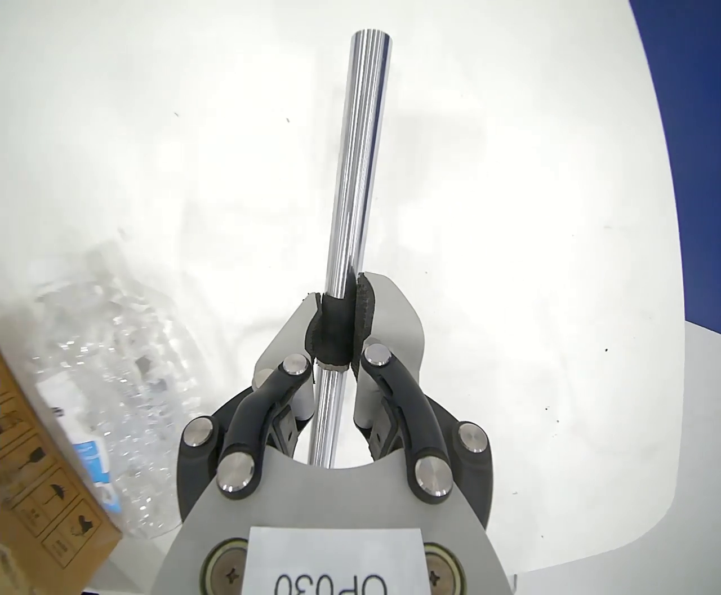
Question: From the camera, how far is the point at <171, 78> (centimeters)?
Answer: approximately 14.1cm

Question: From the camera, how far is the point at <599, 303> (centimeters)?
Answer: approximately 14.2cm

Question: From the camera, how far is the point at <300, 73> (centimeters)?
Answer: approximately 13.4cm

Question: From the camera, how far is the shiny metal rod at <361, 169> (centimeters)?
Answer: approximately 9.9cm

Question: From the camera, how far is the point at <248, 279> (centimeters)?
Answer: approximately 16.4cm

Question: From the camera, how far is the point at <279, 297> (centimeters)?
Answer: approximately 16.5cm

